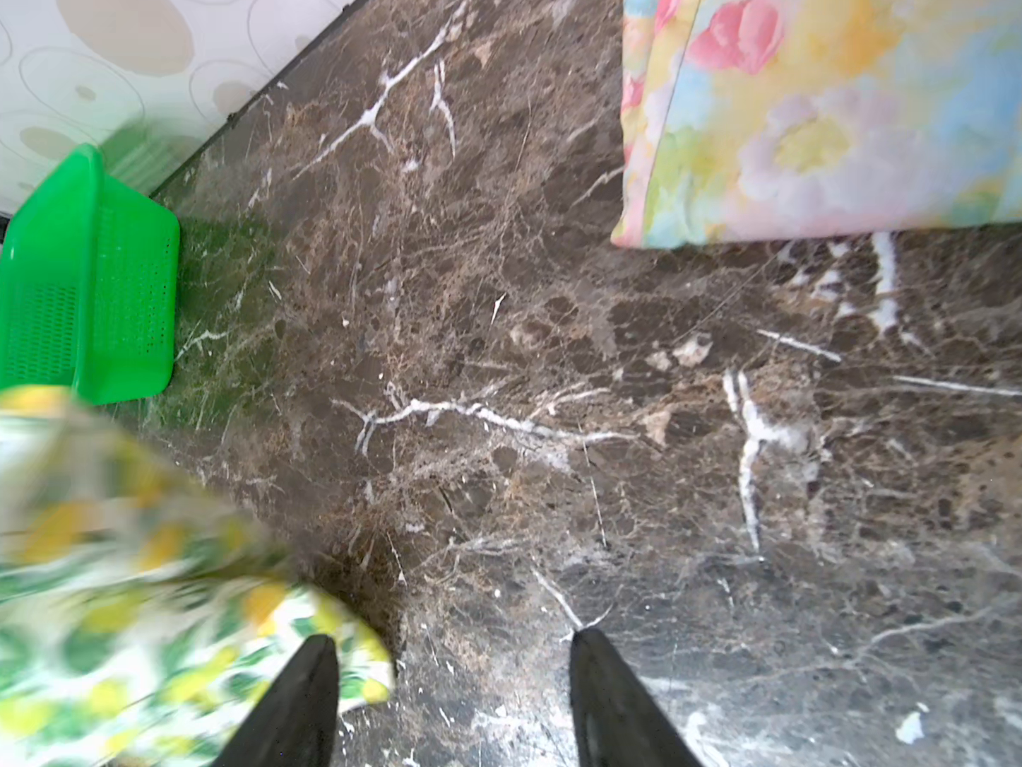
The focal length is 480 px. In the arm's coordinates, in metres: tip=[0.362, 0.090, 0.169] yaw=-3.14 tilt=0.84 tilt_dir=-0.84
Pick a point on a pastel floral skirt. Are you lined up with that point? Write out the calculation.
Pastel floral skirt: at (843, 99)
Going straight down, the gripper lands at: (659, 543)
Offset right in the image: about 0.077 m
Offset up in the image: about 0.159 m
Image right, in the arm's axes = (cos(yaw), sin(yaw)) = (cos(-3.14), sin(-3.14)) = (-1.000, -0.002)
Image up, in the arm's axes = (-sin(yaw), cos(yaw)) = (0.002, -1.000)
Move = offset right * image right + offset up * image up = 0.077 * (-1.000, -0.002) + 0.159 * (0.002, -1.000) = (-0.077, -0.159) m
New position = tip + move = (0.362, 0.090) + (-0.077, -0.159) = (0.285, -0.069) m
Distance to move = sqrt((-0.077)^2 + (-0.159)^2) = 0.177 m
Lined up (within 0.02 m)? 0.177 >= 0.02, so no
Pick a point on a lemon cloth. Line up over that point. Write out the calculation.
Lemon cloth: at (38, 614)
Going straight down, the gripper lands at: (659, 543)
Offset right in the image: about -0.187 m
Offset up in the image: about -0.023 m
Image right, in the arm's axes = (cos(yaw), sin(yaw)) = (cos(-3.14), sin(-3.14)) = (-1.000, -0.002)
Image up, in the arm's axes = (-sin(yaw), cos(yaw)) = (0.002, -1.000)
Move = offset right * image right + offset up * image up = -0.187 * (-1.000, -0.002) + (-0.023) * (0.002, -1.000) = (0.187, 0.023) m
New position = tip + move = (0.362, 0.090) + (0.187, 0.023) = (0.549, 0.113) m
Distance to move = sqrt(0.187^2 + 0.023^2) = 0.188 m
Lined up before moving (within 0.02 m)? 0.188 >= 0.02, so no
